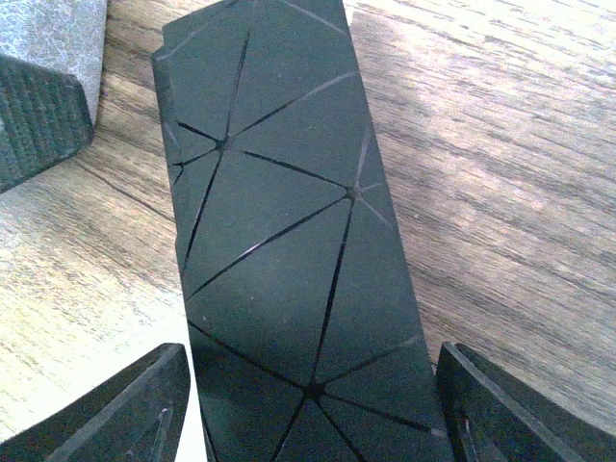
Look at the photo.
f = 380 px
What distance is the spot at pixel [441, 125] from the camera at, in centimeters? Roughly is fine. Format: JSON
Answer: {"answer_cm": 11}
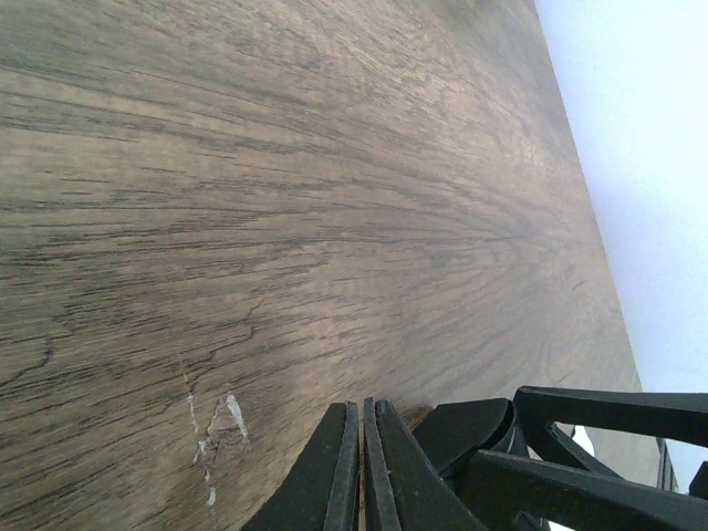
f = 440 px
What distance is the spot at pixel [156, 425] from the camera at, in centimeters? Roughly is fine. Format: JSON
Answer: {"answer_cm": 9}
